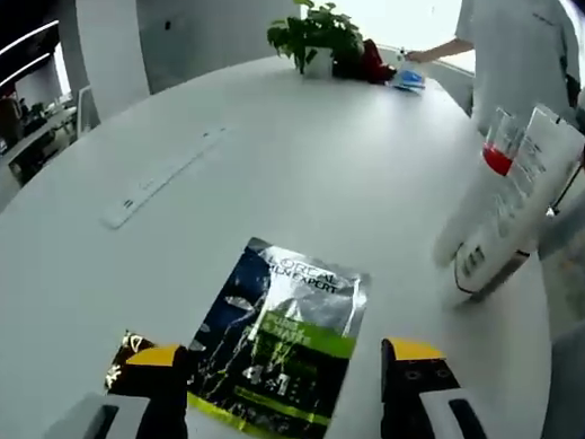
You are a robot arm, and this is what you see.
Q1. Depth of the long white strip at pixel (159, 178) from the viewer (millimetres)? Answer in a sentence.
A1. The long white strip at pixel (159, 178) lies at roughly 316mm from the camera.

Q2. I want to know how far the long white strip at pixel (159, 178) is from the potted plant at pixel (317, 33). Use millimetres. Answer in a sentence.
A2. The direct distance between the long white strip at pixel (159, 178) and the potted plant at pixel (317, 33) works out to 737mm.

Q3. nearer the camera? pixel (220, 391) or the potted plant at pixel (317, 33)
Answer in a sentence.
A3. Of pixel (220, 391) and the potted plant at pixel (317, 33), the shallower in depth is pixel (220, 391).

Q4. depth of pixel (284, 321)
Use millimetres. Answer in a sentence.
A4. Relative to the camera, pixel (284, 321) sits at a depth of 176mm.

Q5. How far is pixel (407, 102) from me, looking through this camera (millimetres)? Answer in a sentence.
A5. Pixel (407, 102) has a depth from the camera of 648mm.

